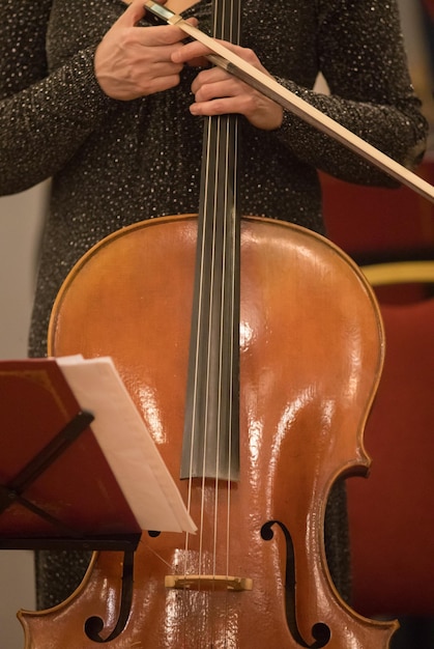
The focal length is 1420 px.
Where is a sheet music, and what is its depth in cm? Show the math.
Pixel: (126, 445)
Edge pixels: (79, 356), (174, 530)
Size in pixels = √((174 - 79)² + (530 - 356)²) = 198 px
Real size ≈ 19.5 cm
Depth = focal length · real size / size in pixels = 1420 · 19.5 / 198 = 139.8 cm
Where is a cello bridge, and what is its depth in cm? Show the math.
Pixel: (208, 582)
Edge pixels: (165, 581), (252, 584)
Size in pixels = √((252 - 165)² + (584 - 581)²) = 87 px
Real size ≈ 9.1 cm
Depth = focal length · real size / size in pixels = 1420 · 9.1 / 87 = 148.5 cm
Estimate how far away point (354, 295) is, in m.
1.683
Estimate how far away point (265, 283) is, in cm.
169.1
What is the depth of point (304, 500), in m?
1.566
